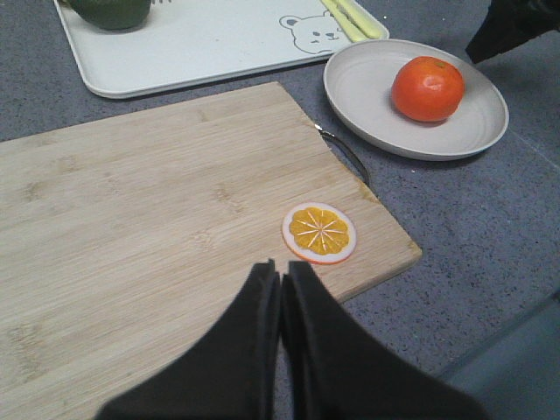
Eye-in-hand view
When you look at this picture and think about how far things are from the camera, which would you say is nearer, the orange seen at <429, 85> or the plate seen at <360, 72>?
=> The orange
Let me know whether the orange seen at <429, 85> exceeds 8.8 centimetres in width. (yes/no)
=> No
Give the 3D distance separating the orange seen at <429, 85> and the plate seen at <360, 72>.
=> Approx. 10.1 centimetres
